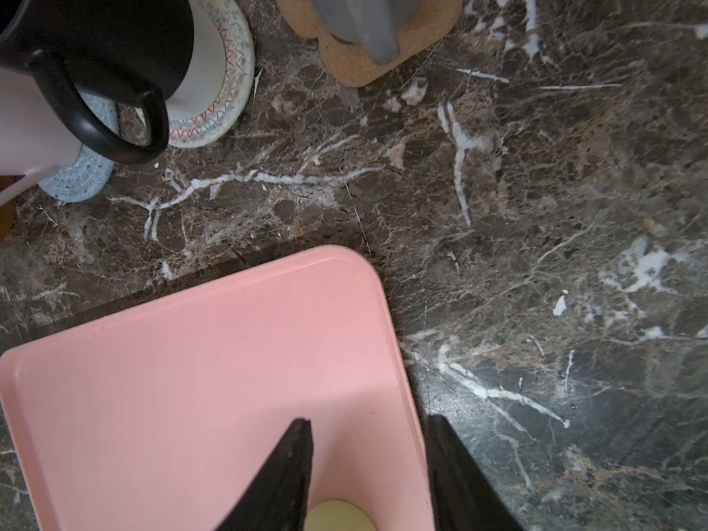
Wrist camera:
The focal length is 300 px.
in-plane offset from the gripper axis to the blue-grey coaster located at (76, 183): left by 23.8 cm and up by 3.2 cm
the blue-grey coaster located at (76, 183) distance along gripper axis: 18.7 cm
